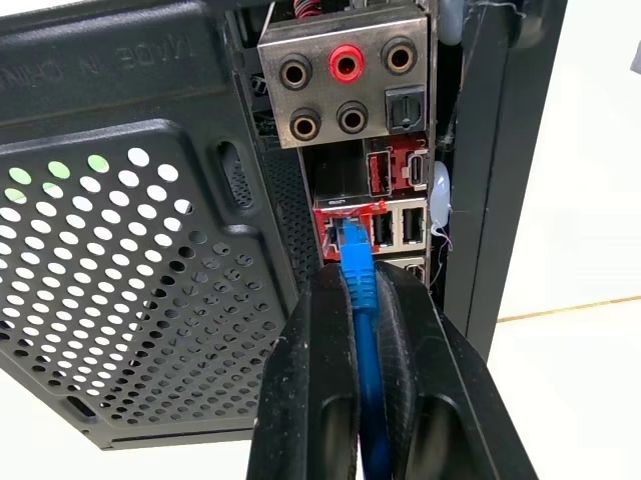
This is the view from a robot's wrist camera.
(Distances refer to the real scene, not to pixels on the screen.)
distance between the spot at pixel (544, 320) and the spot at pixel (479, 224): 155 mm
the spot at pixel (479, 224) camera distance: 116 mm
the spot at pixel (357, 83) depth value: 93 mm
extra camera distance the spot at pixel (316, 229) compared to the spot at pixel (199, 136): 22 mm
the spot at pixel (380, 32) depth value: 86 mm
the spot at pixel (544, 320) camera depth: 233 mm
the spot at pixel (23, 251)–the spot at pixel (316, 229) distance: 88 mm
